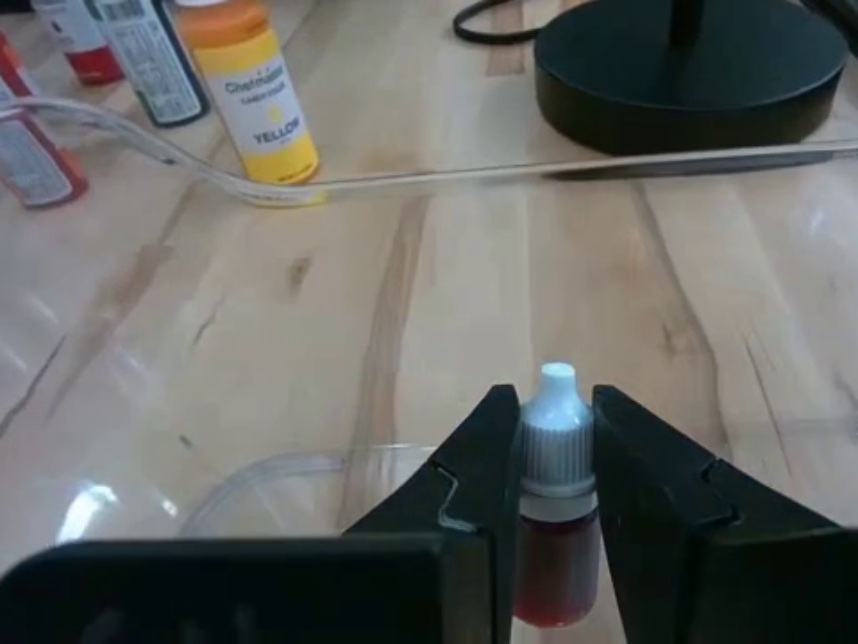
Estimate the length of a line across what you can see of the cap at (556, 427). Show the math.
True size ≈ 2.3 cm
Edges: (555, 363), (558, 497)
Size in the image = sqrt((558 - 555)^2 + (497 - 363)^2) = 134 px
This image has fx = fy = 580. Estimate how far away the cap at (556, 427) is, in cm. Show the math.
Depth = focal length * true size / size in the image = 580 * 2.3 / 134 = 10.0 cm
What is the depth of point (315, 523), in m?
0.157
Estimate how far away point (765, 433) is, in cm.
16.4
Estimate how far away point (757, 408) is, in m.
0.170
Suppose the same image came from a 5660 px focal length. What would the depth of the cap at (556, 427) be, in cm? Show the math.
Depth = focal length * true size / size in the image = 5660 * 2.3 / 134 = 97.1 cm
